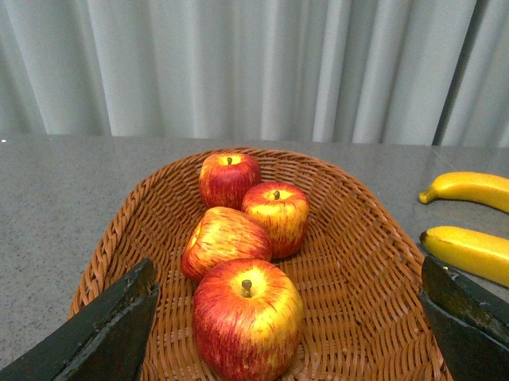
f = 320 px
Question: In this image, how far are the gripper's fingertips from the glossy red apples at 246,317? Use inches.
Answer: 3.5 inches

